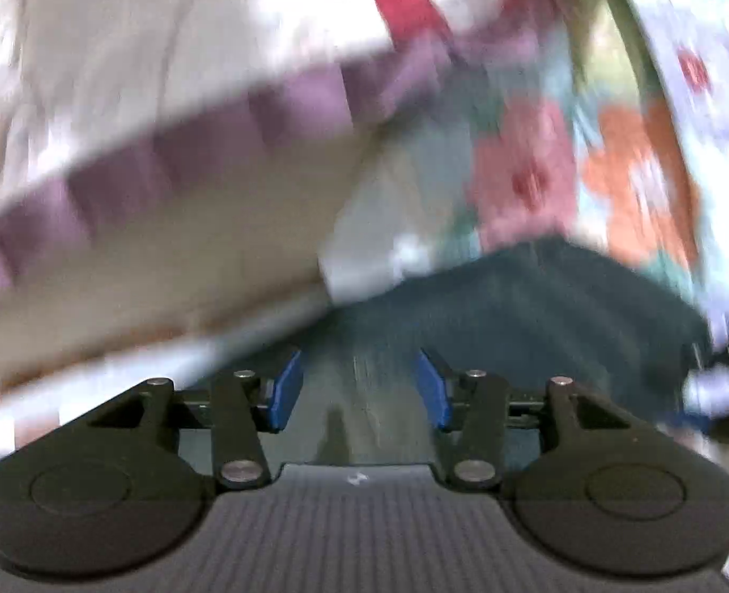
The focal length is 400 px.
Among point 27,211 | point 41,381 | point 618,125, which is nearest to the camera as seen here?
point 27,211

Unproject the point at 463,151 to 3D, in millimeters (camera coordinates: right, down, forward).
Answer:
(88, -126, 325)

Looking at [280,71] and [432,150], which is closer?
[280,71]

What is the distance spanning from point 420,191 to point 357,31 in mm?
158

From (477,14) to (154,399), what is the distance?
11.62 inches

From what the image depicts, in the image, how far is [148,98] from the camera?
0.18 m

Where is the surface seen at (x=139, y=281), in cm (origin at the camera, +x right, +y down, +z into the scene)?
(-16.6, -0.8, 26.0)

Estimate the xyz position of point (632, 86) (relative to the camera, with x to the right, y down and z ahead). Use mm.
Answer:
(276, -206, 292)

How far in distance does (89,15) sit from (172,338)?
239 millimetres

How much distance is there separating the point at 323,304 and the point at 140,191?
0.17 m

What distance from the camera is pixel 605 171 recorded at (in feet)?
1.22

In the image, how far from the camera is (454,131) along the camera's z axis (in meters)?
0.31

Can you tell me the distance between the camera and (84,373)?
0.25 metres

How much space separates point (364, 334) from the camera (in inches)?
11.58

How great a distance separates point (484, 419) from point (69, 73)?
0.24 m

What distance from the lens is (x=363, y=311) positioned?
318mm

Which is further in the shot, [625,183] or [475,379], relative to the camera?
[625,183]

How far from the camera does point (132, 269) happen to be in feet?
0.82

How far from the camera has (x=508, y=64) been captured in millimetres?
288

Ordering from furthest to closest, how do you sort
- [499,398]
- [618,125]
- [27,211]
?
1. [618,125]
2. [27,211]
3. [499,398]

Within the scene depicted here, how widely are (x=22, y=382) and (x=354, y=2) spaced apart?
0.38 metres

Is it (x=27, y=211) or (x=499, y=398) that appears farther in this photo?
(x=27, y=211)

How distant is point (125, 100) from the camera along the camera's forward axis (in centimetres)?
17.2
